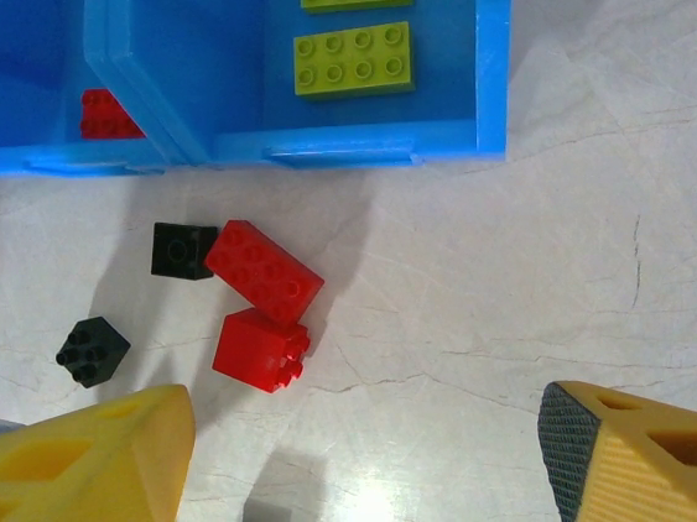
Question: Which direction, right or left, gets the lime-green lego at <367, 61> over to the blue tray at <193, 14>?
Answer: Left

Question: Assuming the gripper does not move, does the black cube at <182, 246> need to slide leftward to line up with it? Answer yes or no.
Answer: No

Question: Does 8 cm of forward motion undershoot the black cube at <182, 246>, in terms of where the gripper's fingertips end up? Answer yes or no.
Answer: Yes

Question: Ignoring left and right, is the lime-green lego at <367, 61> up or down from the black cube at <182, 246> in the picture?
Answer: Up

